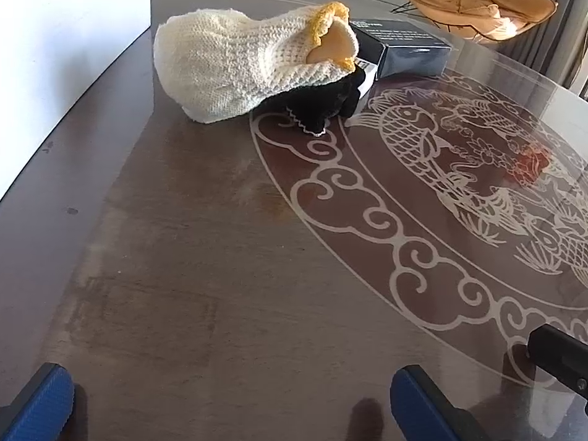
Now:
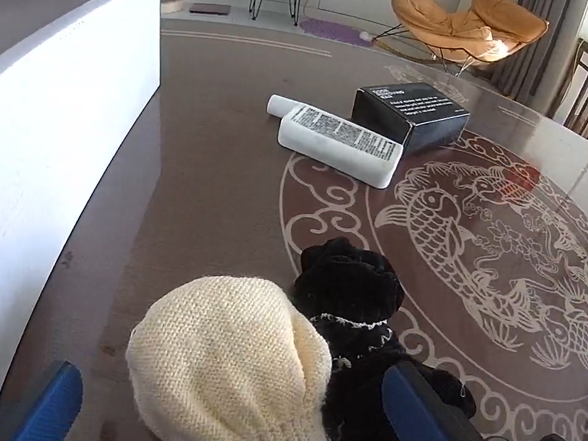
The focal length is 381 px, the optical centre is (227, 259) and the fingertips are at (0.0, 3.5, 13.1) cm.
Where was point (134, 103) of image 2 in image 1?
[121, 33]
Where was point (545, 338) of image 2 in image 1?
[532, 242]
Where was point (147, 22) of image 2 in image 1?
out of view
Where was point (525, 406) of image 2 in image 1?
[512, 300]
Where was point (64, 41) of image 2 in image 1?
out of view
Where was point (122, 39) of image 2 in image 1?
out of view
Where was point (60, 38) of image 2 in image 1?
out of view
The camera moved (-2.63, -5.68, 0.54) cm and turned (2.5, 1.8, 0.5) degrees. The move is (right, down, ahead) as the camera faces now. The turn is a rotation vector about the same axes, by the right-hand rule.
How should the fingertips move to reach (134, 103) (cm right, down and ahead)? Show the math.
In image 1: (121, 33)
Lens distortion: too large to triangulate
Estimated depth ≈ 26.2 cm
Right of the camera ≈ -7.0 cm
Down from the camera ≈ -11.6 cm
Offset = (right, down, depth) - fingertips = (-7.0, -11.6, 26.2) - (0.0, 3.5, 13.1) = (-7.0, -15.1, 13.1) cm
Between the fingers? no
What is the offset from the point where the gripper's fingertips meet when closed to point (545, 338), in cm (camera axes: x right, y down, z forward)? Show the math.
In image 1: (532, 242)
Lens distortion: too large to triangulate
Estimated depth ≈ 18.5 cm
Right of the camera ≈ 21.3 cm
Down from the camera ≈ 5.3 cm
Offset = (right, down, depth) - fingertips = (21.3, 5.3, 18.5) - (0.0, 3.5, 13.1) = (21.3, 1.8, 5.4) cm
Between the fingers? no
